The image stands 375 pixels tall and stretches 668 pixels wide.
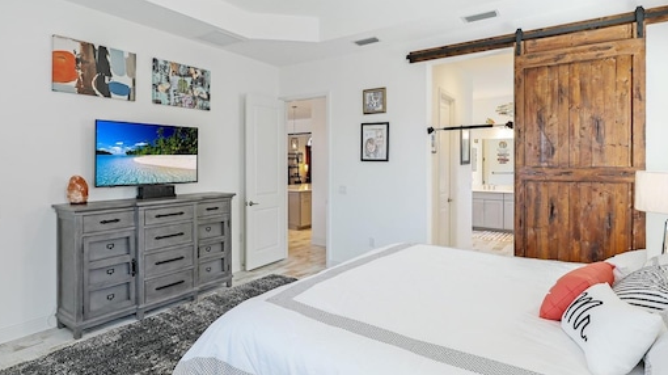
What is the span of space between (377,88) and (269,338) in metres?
3.63

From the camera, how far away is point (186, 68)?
161 inches

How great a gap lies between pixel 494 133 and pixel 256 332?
8.01m

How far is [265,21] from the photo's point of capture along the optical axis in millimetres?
4064

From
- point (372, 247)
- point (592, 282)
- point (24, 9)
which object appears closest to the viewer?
point (592, 282)

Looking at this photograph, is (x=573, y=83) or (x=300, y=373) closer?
(x=300, y=373)

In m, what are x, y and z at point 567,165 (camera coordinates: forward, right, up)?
(3.45, 2.02, 0.19)

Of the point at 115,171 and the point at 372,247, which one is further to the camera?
the point at 372,247

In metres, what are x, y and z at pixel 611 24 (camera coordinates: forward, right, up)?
(3.19, 2.24, 1.33)

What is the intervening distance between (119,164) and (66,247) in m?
0.82

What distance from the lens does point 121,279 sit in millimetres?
3137

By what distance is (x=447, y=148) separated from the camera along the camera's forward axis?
534cm

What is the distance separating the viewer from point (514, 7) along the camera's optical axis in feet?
10.8

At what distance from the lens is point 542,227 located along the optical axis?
11.8 ft

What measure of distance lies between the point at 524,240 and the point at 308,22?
312cm

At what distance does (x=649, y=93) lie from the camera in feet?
10.4

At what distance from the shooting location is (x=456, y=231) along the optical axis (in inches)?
221

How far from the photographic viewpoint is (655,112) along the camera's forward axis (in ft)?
10.4

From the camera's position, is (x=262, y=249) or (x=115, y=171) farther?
(x=262, y=249)

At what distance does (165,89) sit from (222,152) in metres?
0.98

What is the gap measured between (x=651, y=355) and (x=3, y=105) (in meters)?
3.91

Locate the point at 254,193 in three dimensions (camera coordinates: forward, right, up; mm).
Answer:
(4828, -1005, -68)

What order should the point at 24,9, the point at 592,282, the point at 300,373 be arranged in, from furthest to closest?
the point at 24,9, the point at 592,282, the point at 300,373
